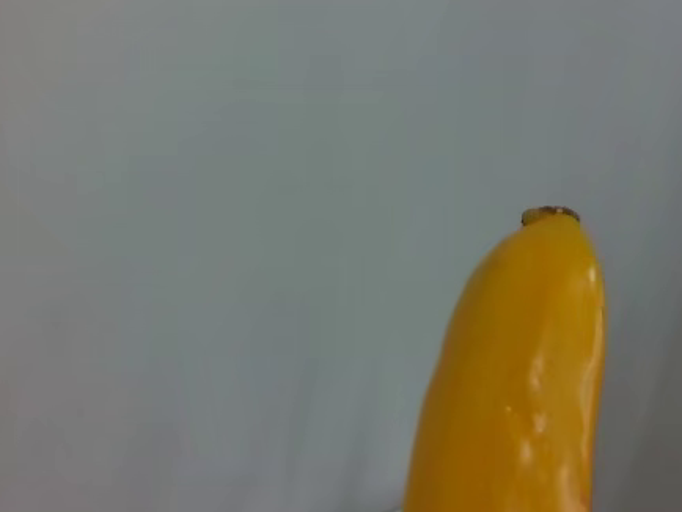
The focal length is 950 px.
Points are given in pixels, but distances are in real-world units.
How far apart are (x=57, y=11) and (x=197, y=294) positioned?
139 millimetres

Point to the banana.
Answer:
(513, 437)

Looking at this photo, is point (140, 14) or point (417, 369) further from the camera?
point (417, 369)

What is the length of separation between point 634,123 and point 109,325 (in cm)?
48.5

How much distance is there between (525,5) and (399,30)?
118mm

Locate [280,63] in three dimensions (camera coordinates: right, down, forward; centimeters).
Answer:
(-2.5, -7.9, 38.9)

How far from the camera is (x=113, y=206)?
0.343 m

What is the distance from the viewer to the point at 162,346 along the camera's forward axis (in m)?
0.389

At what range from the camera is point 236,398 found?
44.4 centimetres

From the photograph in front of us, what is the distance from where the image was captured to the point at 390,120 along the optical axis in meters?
0.467

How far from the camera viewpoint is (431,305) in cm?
56.6

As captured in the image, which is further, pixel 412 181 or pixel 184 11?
pixel 412 181

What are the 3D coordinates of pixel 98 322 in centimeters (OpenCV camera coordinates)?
(-9.1, 2.5, 35.5)

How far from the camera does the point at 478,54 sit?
512 mm

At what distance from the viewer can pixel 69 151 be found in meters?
0.318

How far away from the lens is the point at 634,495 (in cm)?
103.9

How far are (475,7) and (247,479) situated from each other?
26.5 cm
